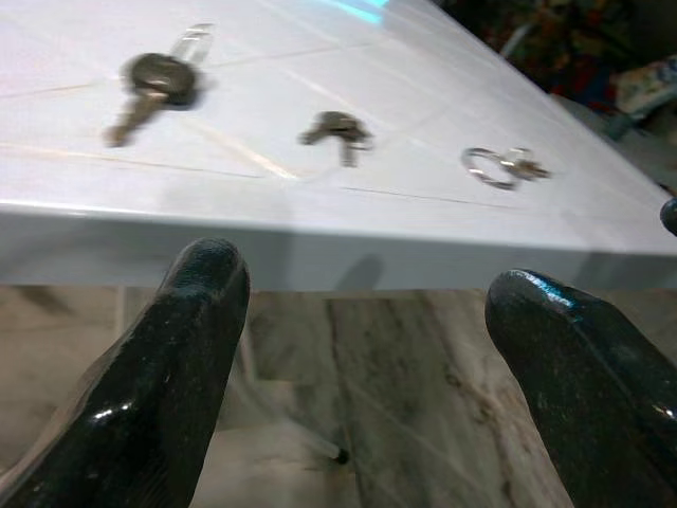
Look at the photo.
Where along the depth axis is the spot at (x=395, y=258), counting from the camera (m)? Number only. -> 0.223
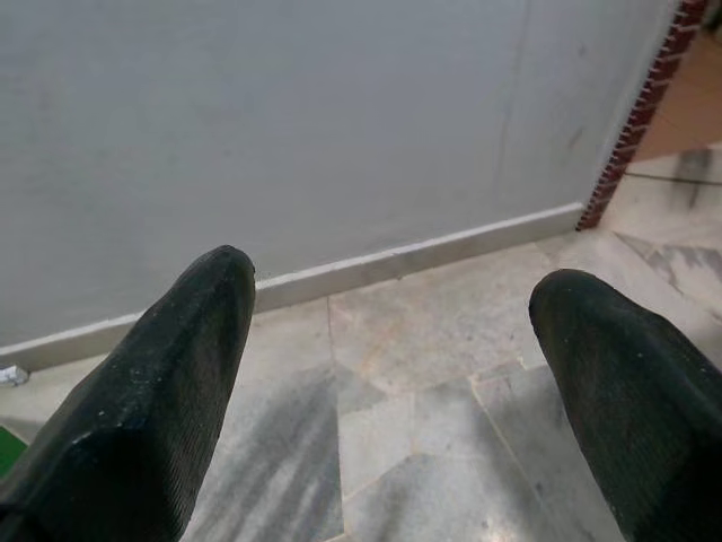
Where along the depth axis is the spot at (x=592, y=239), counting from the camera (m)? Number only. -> 1.172
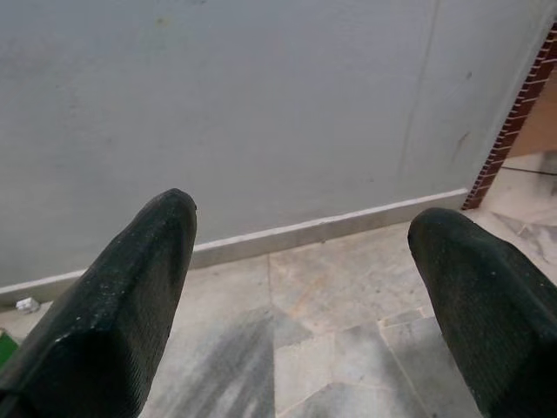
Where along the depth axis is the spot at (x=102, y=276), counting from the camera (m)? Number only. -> 0.062
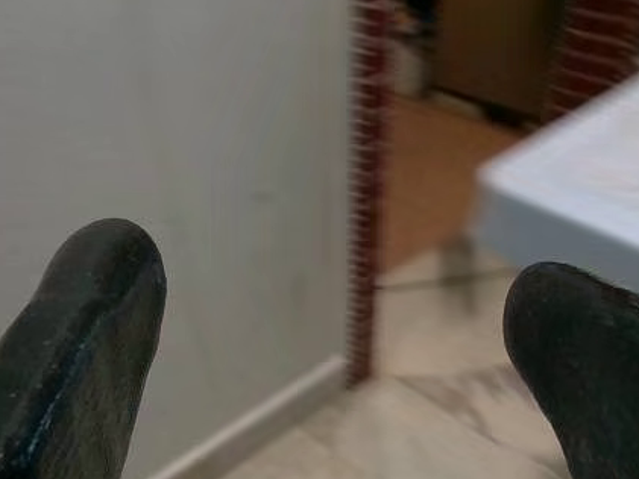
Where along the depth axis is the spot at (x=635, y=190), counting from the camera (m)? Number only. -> 0.337
